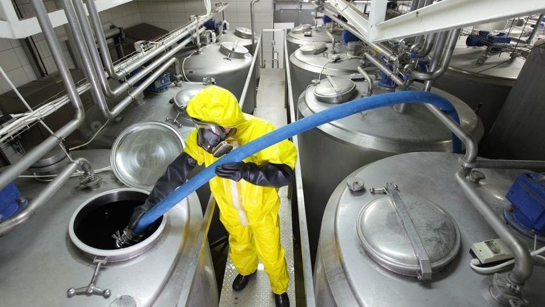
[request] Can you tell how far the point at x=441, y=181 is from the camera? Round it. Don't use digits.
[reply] six feet
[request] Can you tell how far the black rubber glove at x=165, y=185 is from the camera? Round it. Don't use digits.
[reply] seven feet
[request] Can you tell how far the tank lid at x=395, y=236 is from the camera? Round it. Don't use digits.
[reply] five feet
